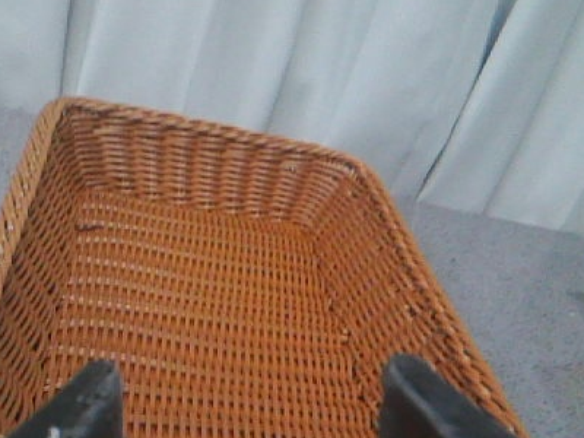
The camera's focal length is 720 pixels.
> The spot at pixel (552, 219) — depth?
0.747 metres
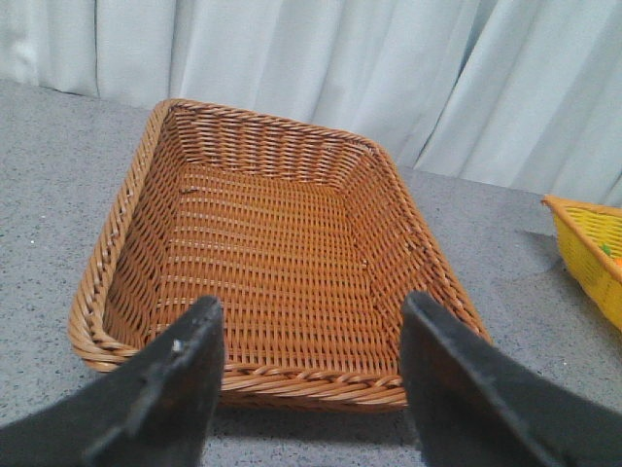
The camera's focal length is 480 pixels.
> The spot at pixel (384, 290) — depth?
0.390 metres
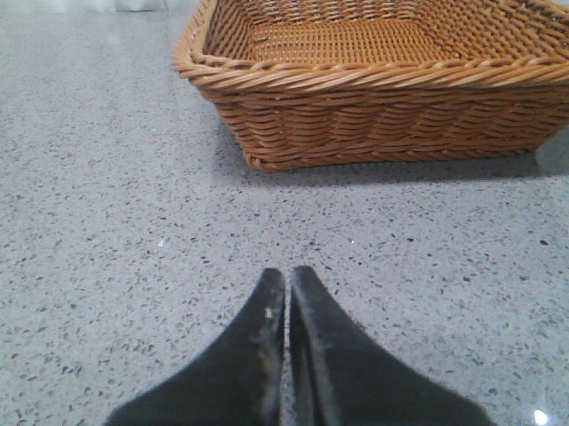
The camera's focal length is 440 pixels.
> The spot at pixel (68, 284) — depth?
0.180 metres
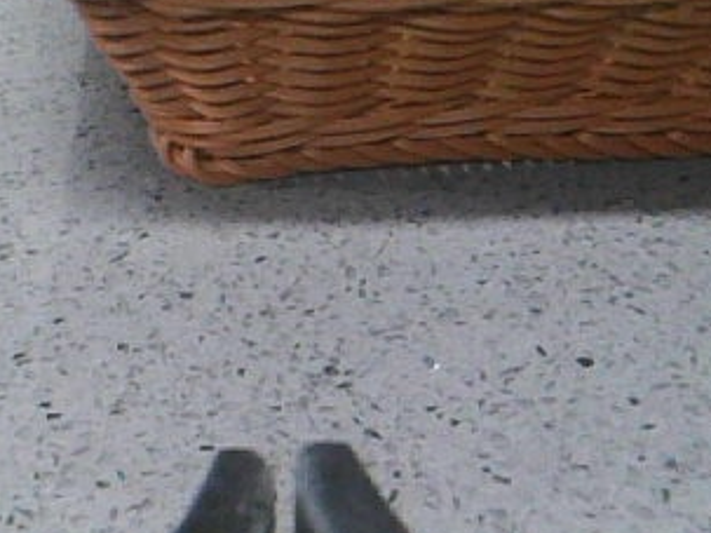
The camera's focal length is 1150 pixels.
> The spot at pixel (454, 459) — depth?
0.186 metres
